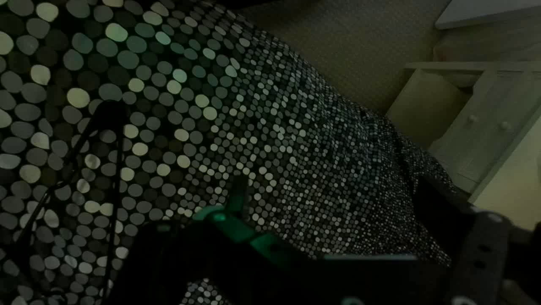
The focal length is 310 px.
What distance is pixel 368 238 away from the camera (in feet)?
2.032

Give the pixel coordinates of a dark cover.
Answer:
(274, 148)

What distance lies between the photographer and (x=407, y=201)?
65.5 cm

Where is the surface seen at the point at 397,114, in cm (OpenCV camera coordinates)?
(54.7, -17.4, 136.1)

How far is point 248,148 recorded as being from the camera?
0.540 metres

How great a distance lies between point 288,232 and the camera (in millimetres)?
594

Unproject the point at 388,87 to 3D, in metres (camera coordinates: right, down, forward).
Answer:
(0.535, -0.305, 1.429)

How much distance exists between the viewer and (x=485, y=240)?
9.5cm

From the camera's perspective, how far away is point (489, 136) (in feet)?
2.724

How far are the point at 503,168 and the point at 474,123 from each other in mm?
201

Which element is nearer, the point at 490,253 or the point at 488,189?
the point at 490,253

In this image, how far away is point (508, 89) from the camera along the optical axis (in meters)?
0.852

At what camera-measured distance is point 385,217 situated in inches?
24.85

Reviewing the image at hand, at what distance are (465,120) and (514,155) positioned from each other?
0.738 ft

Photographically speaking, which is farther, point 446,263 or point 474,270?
point 446,263

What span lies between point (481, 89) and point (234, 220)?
1085 millimetres

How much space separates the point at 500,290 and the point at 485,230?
0.126ft
